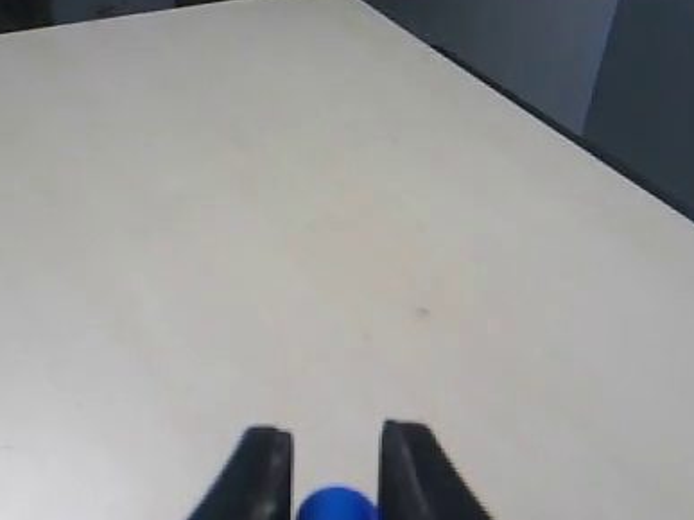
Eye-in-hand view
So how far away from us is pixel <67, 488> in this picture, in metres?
Approx. 0.348 metres

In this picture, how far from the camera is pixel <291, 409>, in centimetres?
Approx. 39.1 centimetres

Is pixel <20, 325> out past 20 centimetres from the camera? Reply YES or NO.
YES

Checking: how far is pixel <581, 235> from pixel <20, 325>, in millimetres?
Approx. 311 millimetres

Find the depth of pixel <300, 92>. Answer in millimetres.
Approx. 634 millimetres

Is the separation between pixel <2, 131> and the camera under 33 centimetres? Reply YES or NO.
NO

